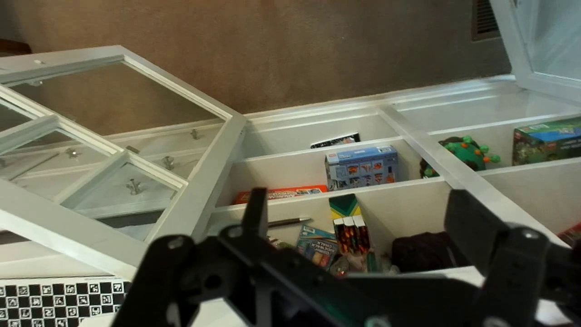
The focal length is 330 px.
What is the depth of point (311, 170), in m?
0.996
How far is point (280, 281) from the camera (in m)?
0.086
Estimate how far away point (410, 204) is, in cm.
71.9
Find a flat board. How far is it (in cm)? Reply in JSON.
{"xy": [58, 299], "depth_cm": 56.8}
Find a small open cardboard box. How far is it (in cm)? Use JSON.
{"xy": [345, 210], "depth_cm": 65.3}
